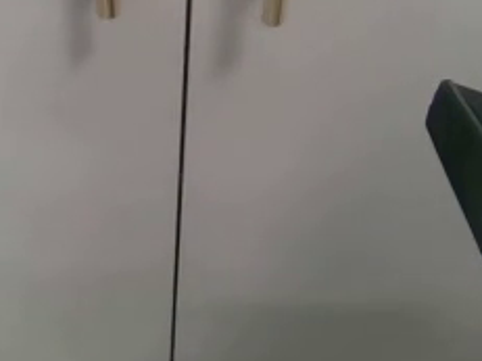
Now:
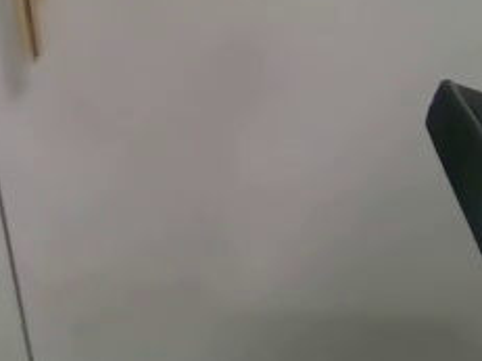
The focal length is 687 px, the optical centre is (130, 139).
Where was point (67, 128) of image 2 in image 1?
[270, 109]
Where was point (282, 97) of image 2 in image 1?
out of view
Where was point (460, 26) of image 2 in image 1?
out of view
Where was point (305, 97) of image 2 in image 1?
out of view
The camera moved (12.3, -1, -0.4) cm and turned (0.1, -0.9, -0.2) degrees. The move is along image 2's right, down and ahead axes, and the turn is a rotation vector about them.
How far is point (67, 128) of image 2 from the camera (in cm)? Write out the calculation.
In image 1: (270, 109)
Lens distortion: small
With the camera's turn undone = (270, 109) rotated by (-0.1, 0.9, 0.2) degrees = (281, 111)
Disparity in x = 281 - 67 = 214 px
Pixels from centre = 281 - 130 = 151 px
Depth = (focal length · move right - pixels from centre · move ahead) / disparity = (687 · 12.3 - 151 · (-0.4)) / 214 = (8450.1 - (-60.4)) / 214 = 8510.5 / 214 = 39.8 cm
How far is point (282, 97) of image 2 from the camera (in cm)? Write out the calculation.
In image 1: out of view, so can't triangulate
Depth ≈ 37.0 cm
